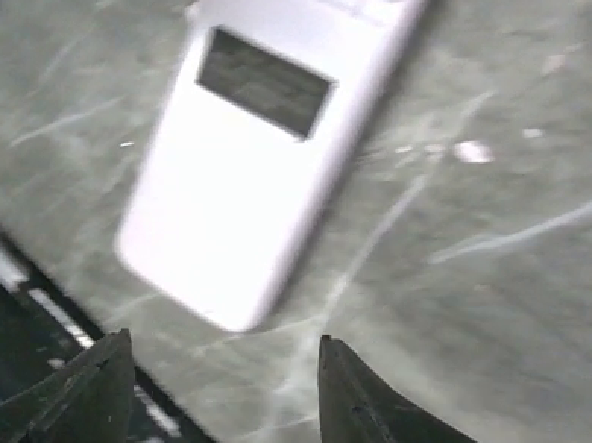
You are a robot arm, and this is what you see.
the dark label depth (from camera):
177 millimeters
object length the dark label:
35 millimeters
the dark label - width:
16 millimeters
